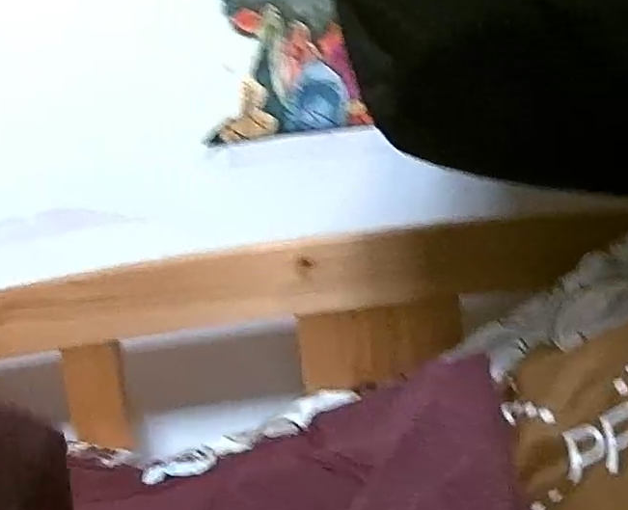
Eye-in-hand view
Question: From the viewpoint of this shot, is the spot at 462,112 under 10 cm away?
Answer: no

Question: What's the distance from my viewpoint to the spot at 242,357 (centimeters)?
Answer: around 58.0 cm

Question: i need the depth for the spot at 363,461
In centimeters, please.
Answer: around 34.0 cm

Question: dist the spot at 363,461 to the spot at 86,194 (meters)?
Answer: around 0.408 m

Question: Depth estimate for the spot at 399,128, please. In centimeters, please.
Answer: around 33.5 cm

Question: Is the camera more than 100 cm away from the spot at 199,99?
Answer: no

